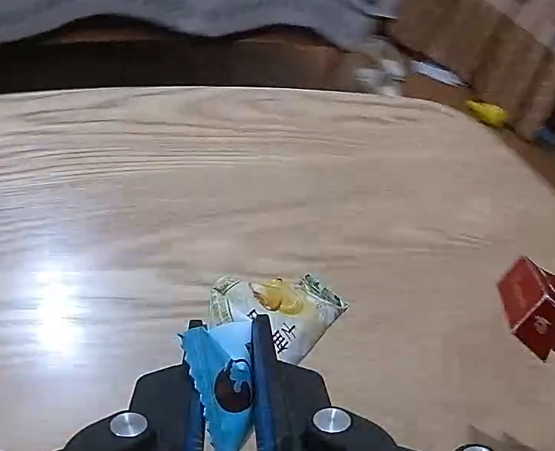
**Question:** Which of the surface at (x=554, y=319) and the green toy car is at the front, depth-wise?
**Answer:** I can't see the green toy car here.

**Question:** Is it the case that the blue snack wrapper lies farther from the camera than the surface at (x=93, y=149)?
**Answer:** No.

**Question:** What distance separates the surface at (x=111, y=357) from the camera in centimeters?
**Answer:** It's about 21.8 centimeters away.

